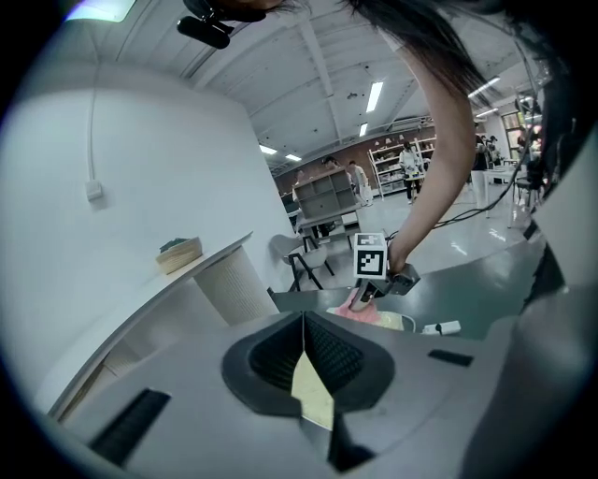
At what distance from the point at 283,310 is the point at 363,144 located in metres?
5.956

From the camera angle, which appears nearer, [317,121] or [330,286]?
[330,286]

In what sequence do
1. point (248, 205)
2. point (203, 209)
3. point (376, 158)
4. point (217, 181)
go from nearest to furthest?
point (203, 209) < point (217, 181) < point (248, 205) < point (376, 158)

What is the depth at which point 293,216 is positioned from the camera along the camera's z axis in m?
4.466

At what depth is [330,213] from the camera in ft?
6.952

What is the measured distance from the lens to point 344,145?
15.558 feet

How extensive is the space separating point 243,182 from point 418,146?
595.2 cm

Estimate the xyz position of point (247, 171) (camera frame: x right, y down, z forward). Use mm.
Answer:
(-613, -785, 1481)

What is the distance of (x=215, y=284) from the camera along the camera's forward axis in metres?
0.533

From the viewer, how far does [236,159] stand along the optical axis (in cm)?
135.9

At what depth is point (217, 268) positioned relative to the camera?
1.719 feet

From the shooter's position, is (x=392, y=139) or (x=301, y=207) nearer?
(x=301, y=207)

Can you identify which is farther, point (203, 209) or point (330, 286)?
point (330, 286)

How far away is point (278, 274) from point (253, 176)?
4.037 ft

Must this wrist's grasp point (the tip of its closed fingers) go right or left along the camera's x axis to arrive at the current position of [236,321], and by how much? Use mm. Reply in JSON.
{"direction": "left", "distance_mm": 316}

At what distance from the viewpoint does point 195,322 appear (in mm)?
698

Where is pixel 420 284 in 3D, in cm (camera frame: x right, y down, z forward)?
(84.8, 32.3, 78.9)

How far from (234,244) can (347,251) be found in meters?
2.060

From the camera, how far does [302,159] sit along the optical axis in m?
5.156

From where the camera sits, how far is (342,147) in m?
4.788

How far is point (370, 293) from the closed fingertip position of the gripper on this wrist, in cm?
24.7

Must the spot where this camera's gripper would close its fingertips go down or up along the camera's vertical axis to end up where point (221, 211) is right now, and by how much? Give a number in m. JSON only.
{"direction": "up", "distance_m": 0.286}

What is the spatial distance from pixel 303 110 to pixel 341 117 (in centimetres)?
130.3

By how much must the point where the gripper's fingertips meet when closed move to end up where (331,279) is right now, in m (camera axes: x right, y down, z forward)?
(0.402, 0.473, 1.670)

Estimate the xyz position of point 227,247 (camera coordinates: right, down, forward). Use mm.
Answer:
(-275, 31, 498)

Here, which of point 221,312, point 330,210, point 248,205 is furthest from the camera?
point 330,210

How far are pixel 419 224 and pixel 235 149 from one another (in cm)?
179.2
